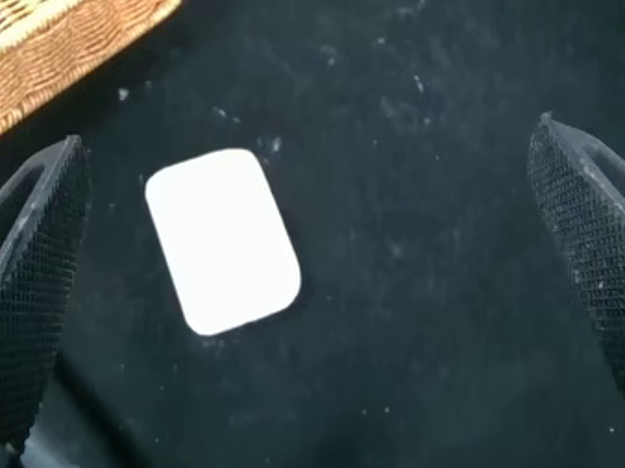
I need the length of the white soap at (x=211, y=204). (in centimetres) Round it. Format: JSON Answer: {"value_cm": 9}
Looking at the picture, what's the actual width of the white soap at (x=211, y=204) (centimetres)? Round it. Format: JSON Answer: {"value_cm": 6}
